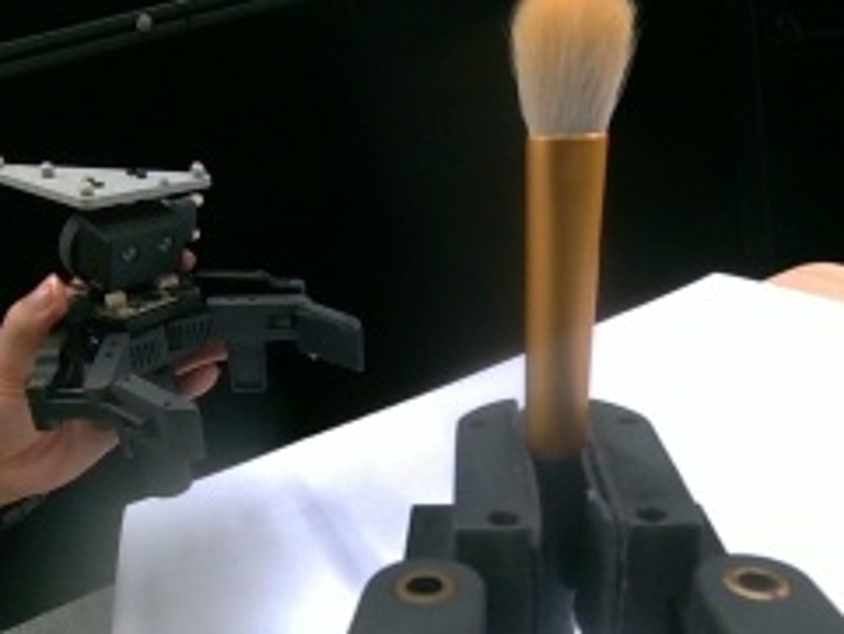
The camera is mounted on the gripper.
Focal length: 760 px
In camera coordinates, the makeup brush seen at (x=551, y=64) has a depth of 75 mm.
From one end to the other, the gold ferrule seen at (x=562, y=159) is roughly 37 mm.
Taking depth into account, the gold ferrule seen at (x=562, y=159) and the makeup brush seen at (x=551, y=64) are 9 mm apart.
